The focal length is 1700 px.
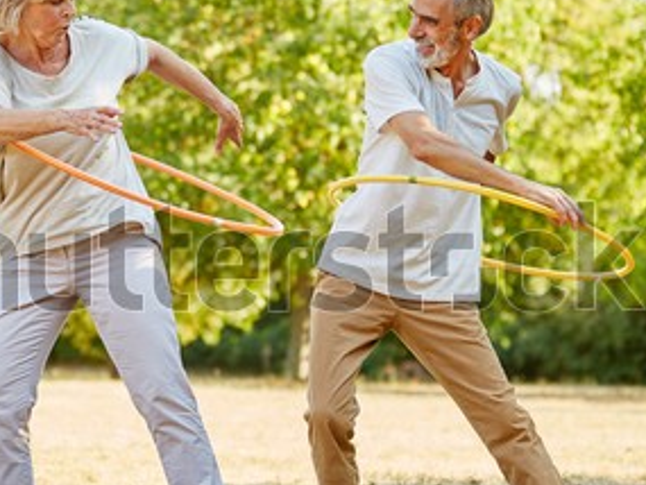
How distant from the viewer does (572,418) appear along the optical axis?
17.9 meters

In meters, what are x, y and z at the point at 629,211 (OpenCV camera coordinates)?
(4.83, -0.48, 27.06)

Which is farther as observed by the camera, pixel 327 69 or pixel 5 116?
pixel 327 69

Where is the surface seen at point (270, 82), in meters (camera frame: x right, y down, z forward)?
(-0.70, -2.16, 23.00)

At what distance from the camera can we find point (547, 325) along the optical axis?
32.0 metres

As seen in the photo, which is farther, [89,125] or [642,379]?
[642,379]

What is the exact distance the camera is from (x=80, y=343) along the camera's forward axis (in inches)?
1216

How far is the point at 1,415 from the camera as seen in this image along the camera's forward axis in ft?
19.8

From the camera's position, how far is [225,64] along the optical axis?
23.8 m

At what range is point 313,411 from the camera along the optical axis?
606cm

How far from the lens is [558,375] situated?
32.4m

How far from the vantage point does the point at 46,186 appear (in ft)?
19.7

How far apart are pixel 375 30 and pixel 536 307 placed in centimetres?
937

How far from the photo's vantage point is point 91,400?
65.4ft

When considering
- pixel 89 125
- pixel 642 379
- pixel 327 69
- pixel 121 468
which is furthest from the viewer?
pixel 642 379

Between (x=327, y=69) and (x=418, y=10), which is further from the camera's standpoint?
(x=327, y=69)

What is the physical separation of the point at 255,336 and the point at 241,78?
34.7ft

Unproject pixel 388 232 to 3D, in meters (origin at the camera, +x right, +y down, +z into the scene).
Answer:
(0.23, -0.04, 5.96)

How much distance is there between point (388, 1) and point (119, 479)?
1420 centimetres

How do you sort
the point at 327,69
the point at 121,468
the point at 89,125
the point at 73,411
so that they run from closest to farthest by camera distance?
1. the point at 89,125
2. the point at 121,468
3. the point at 73,411
4. the point at 327,69

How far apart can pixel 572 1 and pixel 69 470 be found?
23.8 m

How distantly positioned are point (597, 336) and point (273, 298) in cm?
627

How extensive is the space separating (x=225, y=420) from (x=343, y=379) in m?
10.4
